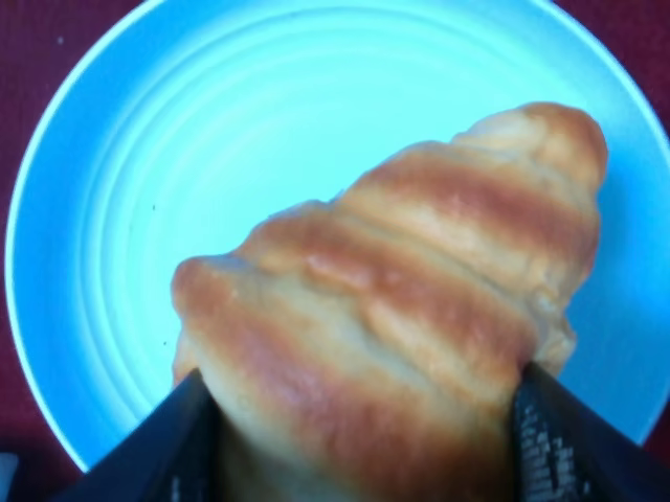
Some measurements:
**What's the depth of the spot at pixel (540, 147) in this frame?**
The depth is 11.8 cm.

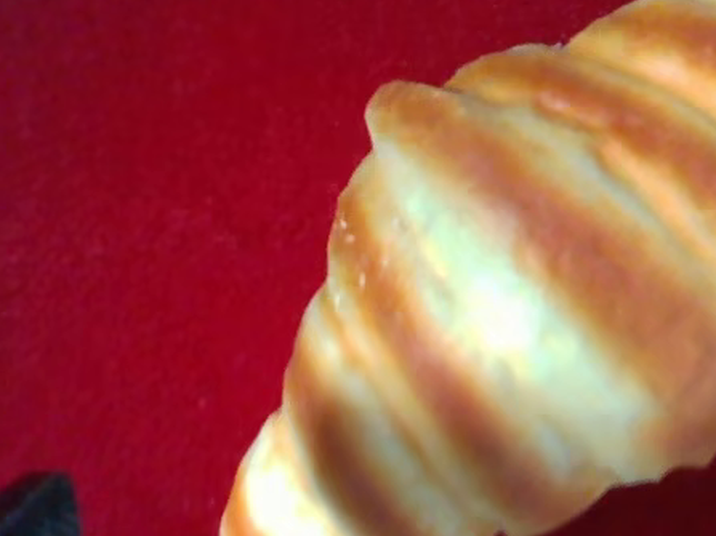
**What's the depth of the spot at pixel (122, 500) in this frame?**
The depth is 21.0 cm.

